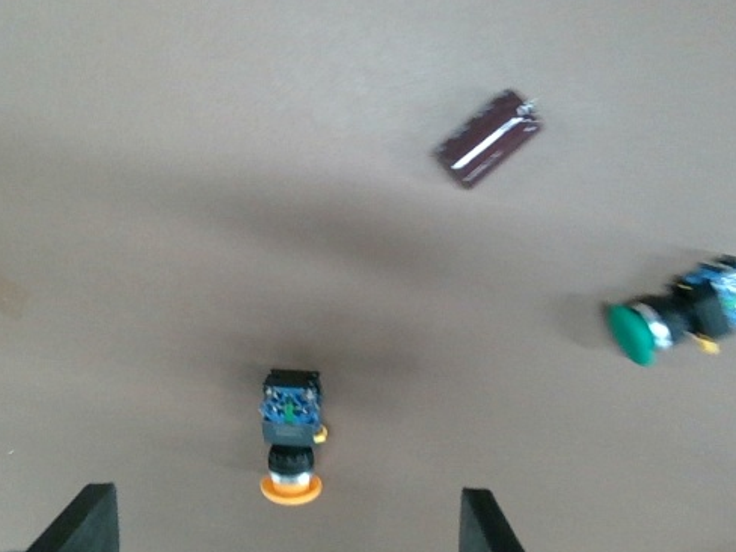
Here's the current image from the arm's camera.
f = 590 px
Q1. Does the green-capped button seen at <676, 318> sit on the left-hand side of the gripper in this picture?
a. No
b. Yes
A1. a

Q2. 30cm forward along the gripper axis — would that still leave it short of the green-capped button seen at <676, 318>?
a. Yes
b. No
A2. b

